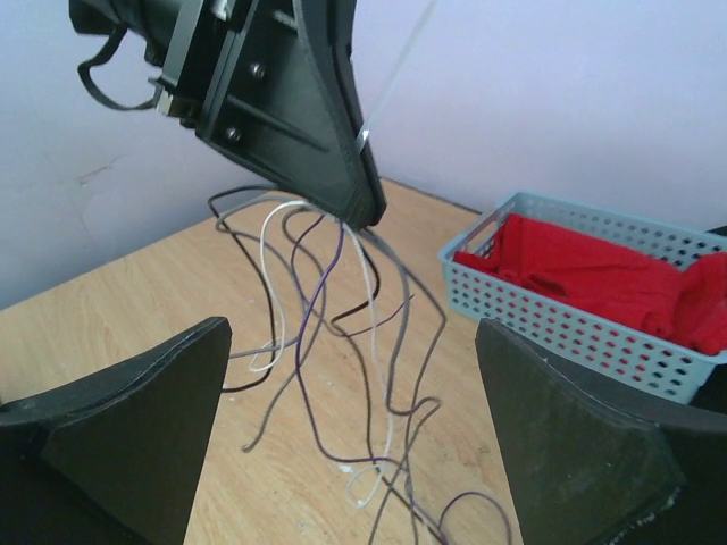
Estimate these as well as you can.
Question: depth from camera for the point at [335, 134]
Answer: 7.1 inches

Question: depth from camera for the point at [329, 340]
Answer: 22.0 inches

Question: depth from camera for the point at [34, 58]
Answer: 25.1 inches

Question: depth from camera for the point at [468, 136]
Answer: 29.1 inches

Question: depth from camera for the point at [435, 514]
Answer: 14.8 inches

